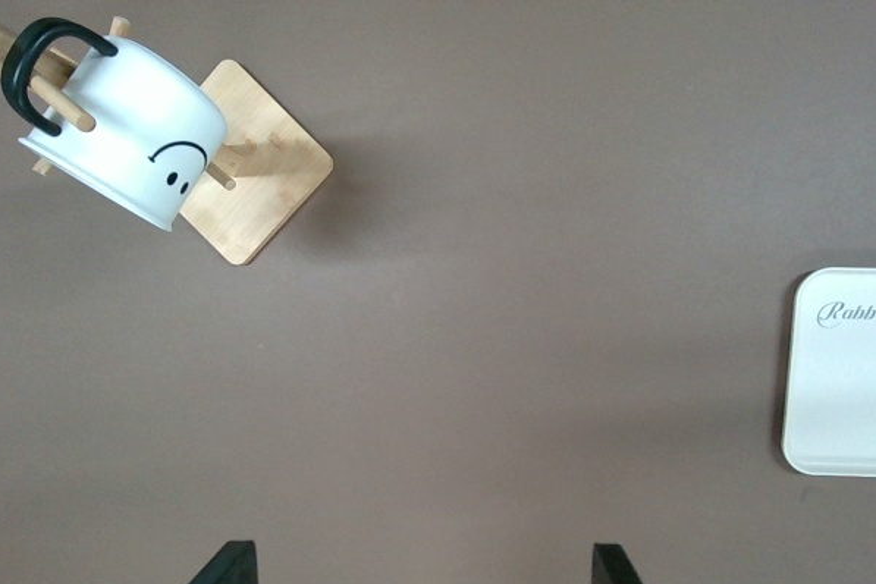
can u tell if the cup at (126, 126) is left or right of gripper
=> Left, as far as I can tell.
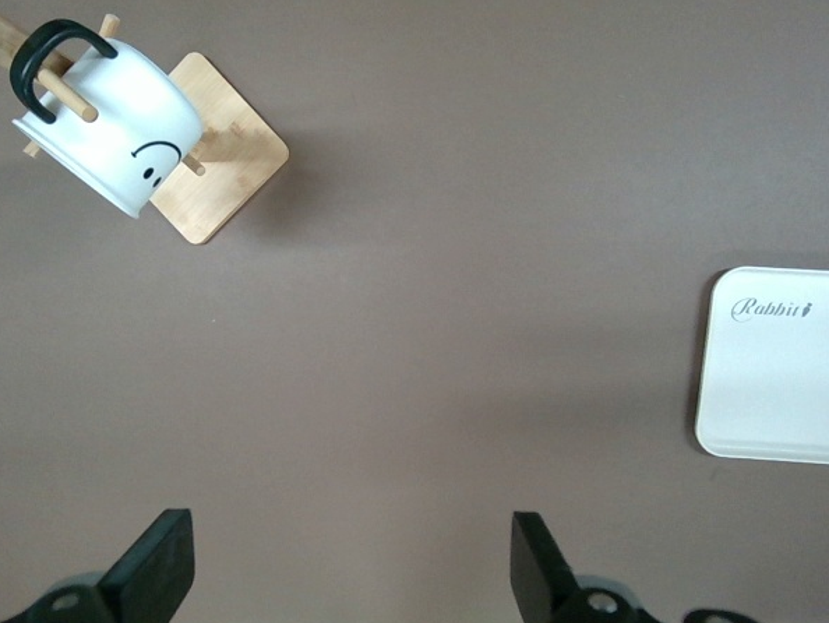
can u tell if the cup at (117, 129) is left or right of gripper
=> Left, as far as I can tell.
